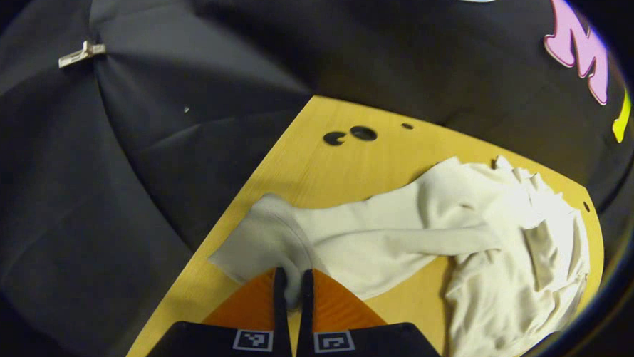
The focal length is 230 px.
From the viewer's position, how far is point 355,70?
440 millimetres

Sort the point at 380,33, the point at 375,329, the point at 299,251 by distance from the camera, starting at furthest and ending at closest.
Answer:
the point at 380,33 > the point at 299,251 > the point at 375,329

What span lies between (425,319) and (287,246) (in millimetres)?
185

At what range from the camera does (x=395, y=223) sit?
274mm

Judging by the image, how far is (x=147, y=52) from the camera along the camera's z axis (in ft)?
0.99

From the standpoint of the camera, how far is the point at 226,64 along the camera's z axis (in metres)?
0.41

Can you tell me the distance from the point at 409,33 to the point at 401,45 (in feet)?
0.12

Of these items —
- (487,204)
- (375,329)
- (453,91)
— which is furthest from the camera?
(453,91)

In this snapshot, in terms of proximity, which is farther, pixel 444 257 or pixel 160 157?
pixel 160 157

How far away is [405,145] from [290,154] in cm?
23.0

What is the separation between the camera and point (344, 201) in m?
0.31

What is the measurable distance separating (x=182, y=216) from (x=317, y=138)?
18.62 inches

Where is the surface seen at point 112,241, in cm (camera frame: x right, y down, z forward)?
(-48.4, 18.0, 36.1)

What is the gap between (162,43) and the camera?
0.31m

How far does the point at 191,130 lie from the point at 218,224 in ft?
1.08

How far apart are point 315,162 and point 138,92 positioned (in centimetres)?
41.5

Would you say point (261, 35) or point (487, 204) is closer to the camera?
point (487, 204)

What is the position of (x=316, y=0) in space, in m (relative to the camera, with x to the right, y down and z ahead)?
(0.010, -0.367, 0.295)

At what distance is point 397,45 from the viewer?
1.152 feet

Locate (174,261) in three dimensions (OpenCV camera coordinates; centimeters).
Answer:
(-43.4, 30.2, 56.7)

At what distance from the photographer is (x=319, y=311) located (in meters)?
0.09

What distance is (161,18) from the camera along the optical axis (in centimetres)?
26.6

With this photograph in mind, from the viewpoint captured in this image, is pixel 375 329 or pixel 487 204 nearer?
pixel 375 329
